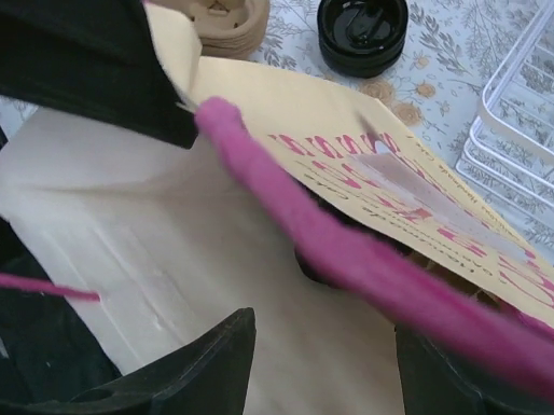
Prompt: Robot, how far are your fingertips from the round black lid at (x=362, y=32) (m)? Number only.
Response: 0.377

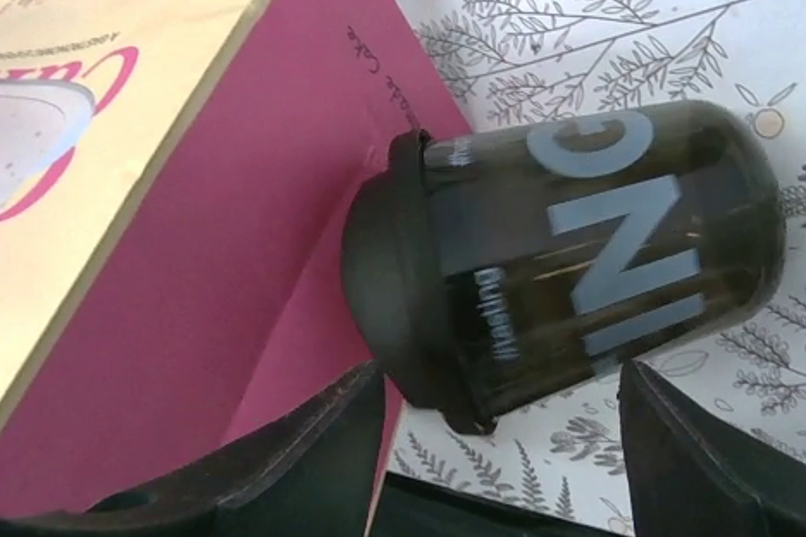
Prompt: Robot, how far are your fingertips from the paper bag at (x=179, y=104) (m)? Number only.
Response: 0.095

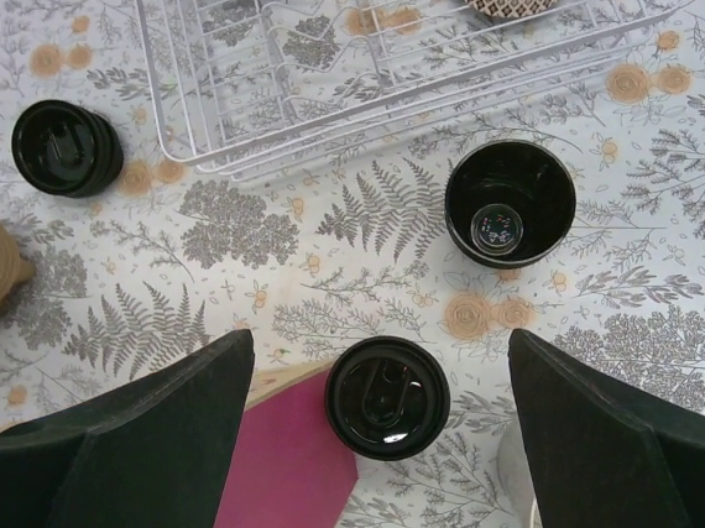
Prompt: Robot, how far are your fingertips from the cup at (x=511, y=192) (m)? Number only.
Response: 0.287

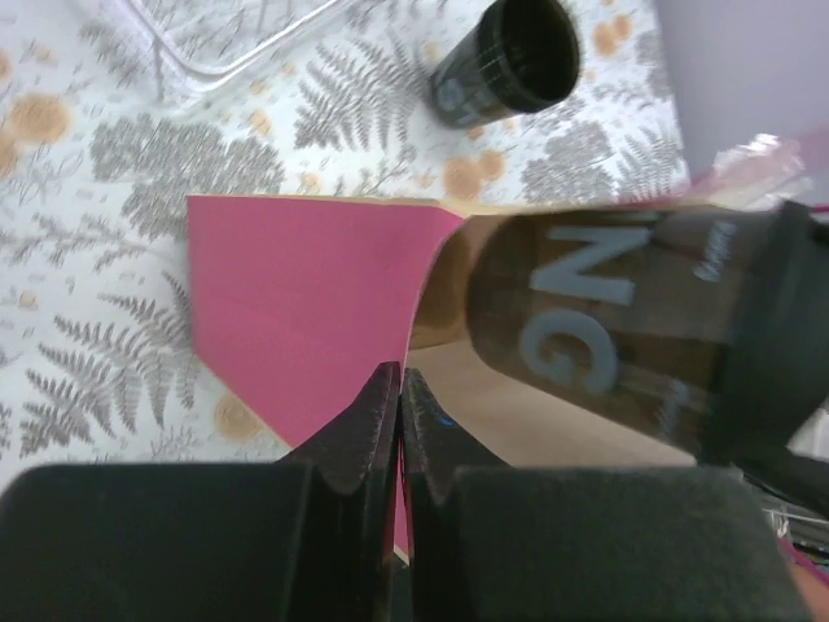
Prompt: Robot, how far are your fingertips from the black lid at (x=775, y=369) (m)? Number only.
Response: 0.100

